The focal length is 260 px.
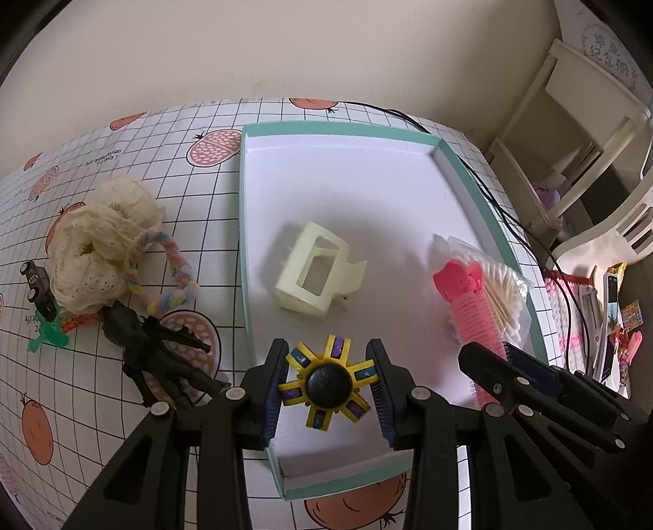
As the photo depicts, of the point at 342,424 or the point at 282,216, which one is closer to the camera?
the point at 342,424

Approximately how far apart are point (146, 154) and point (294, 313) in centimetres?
25.4

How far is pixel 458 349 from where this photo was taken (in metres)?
0.171

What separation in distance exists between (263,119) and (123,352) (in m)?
0.287

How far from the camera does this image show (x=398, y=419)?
0.067m

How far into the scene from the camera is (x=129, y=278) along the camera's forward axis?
13.8 cm

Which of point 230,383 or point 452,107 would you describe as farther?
point 452,107

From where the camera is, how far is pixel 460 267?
0.143 m

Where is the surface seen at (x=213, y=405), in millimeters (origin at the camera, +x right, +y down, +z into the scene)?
(-36, 44, 67)

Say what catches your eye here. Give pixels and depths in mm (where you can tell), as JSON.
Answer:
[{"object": "cream shelf", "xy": [575, 120]}, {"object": "small black toy car", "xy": [37, 287]}, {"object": "pastel twisted hair tie", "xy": [168, 281]}, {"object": "pink hair roller clip", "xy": [462, 302], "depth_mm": 141}]

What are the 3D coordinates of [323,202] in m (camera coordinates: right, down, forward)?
(-0.003, -0.053, 0.214)

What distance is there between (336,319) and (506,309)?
130mm

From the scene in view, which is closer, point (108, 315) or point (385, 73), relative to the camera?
point (108, 315)

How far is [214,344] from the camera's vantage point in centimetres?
14.9

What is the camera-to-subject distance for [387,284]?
18.8cm

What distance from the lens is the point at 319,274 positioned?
0.156m

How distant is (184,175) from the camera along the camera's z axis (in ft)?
0.694

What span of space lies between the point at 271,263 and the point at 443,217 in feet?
0.563
